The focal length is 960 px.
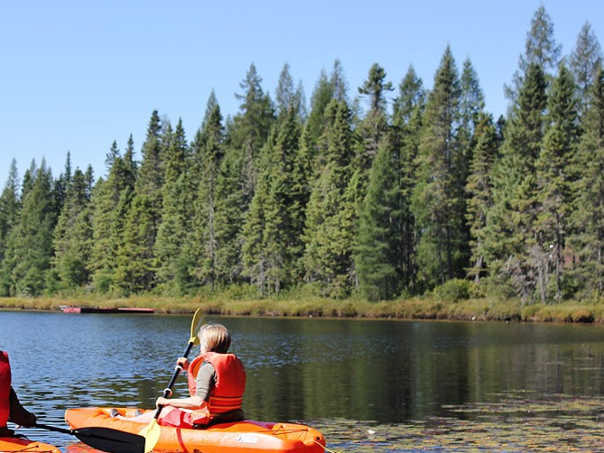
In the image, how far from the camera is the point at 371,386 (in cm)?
2419

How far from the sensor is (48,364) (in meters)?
31.2

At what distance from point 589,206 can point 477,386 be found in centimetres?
4456

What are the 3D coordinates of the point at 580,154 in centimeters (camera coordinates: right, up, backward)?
(1908, 491, -6761)

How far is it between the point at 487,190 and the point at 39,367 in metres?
52.2

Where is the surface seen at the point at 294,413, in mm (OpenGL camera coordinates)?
(-140, -3687, -18823)

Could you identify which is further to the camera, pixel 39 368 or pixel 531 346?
pixel 531 346

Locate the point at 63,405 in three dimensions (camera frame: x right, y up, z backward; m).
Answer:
(-5.04, -3.79, -19.98)

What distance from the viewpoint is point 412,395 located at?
22.2 meters

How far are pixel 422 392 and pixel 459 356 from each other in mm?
11882

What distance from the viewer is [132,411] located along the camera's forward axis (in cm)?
1541

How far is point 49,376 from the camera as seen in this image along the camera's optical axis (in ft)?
87.9

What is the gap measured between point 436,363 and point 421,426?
49.0 ft

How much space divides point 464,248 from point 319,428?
215 ft

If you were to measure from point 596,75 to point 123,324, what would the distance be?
36.9 meters

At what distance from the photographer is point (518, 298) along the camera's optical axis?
6864cm

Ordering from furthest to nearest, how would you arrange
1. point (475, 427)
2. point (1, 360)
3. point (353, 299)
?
point (353, 299), point (475, 427), point (1, 360)

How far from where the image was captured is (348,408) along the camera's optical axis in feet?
64.7

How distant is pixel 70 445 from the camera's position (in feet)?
47.1

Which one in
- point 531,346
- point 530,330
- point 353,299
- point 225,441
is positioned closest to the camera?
point 225,441

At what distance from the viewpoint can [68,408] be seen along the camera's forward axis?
19511 millimetres

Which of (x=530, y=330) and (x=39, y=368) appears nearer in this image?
(x=39, y=368)

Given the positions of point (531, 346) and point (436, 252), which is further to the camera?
point (436, 252)
